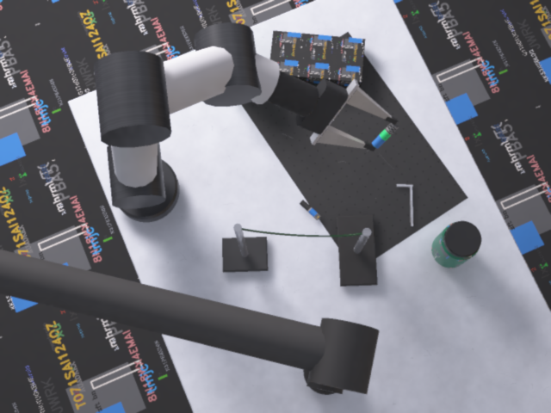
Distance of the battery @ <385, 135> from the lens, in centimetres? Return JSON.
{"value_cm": 137}
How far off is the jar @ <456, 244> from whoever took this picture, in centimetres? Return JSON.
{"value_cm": 138}
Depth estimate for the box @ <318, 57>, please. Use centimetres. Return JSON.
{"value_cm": 153}
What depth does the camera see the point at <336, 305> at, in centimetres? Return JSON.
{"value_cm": 148}
